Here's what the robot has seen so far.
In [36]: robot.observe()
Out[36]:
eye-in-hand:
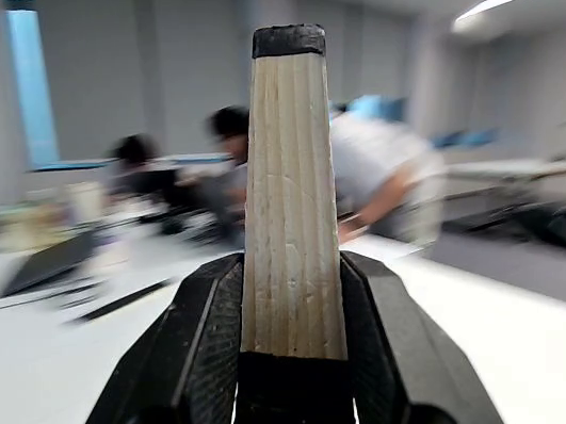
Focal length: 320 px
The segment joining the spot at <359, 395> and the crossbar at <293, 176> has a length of 2.4 in.
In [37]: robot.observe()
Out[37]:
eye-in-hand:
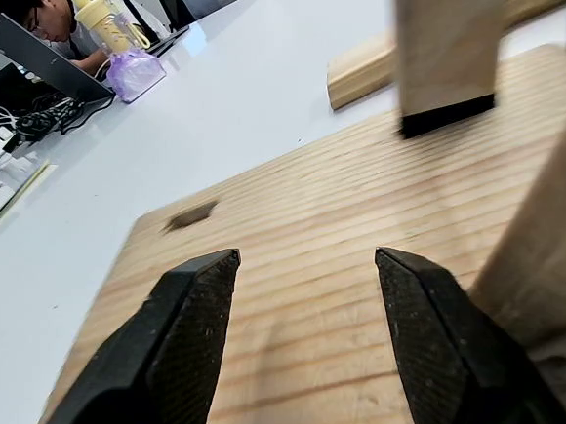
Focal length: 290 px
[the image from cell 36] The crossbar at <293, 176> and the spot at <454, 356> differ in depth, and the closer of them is the spot at <454, 356>.
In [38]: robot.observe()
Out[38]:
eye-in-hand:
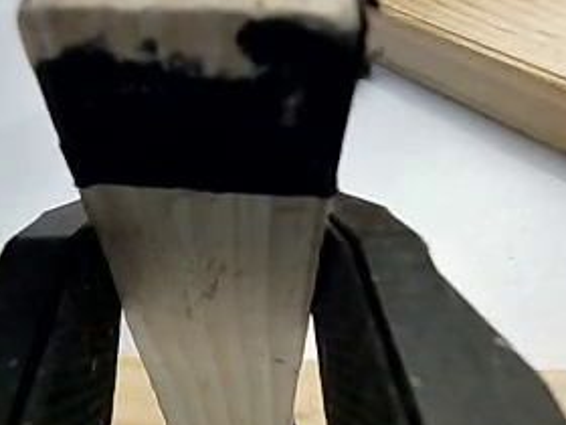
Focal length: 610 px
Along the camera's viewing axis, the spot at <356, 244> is 3.0 in out.
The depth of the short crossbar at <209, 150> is 2.4 in.
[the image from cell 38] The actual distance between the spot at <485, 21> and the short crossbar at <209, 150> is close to 6.7 in.
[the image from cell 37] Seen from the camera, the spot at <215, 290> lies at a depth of 3.2 in.
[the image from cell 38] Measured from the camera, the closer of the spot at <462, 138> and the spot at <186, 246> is the spot at <186, 246>.
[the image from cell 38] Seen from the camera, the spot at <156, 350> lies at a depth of 3.8 in.
